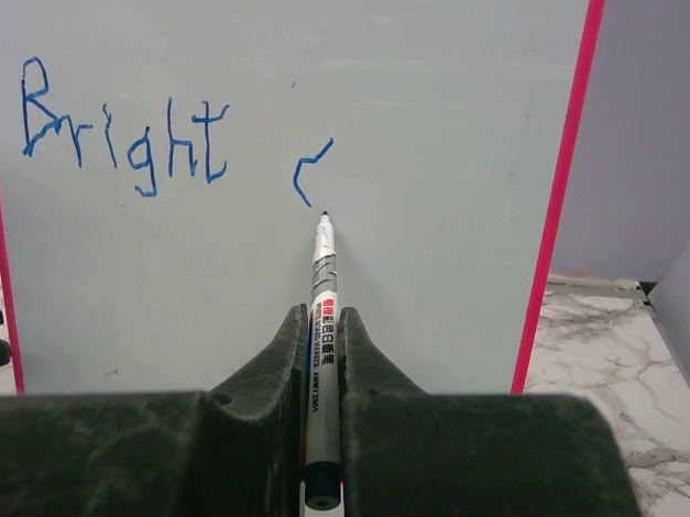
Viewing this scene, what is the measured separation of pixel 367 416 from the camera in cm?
3.5

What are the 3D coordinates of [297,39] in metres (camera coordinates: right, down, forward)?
(-0.020, -0.092, 0.180)

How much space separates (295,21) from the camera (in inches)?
7.03

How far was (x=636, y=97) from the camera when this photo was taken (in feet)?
1.451

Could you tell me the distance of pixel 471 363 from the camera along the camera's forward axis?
20.4cm

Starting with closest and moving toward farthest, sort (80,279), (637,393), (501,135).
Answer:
(501,135) → (80,279) → (637,393)

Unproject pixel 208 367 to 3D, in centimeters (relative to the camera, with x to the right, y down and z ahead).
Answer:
(-7.4, 6.0, 23.5)

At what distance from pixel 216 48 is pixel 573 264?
1.839 feet

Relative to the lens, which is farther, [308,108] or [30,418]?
[308,108]

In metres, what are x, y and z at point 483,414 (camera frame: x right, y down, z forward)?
(0.011, 0.012, 0.034)

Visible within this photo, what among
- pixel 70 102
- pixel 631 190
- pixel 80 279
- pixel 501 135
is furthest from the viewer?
pixel 631 190

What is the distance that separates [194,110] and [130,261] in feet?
0.284

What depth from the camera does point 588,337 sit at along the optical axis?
51.6 cm

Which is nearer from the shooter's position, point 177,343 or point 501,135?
point 501,135

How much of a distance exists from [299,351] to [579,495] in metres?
0.082

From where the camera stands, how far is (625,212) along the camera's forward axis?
1.745ft

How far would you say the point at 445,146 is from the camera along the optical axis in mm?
181

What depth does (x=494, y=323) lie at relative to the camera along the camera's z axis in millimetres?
197

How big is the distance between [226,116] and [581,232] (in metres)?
0.515

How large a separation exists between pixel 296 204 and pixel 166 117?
0.240ft

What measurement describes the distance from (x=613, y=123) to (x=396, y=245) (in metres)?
0.404

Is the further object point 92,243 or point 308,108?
point 92,243

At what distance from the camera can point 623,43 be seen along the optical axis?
0.411 metres
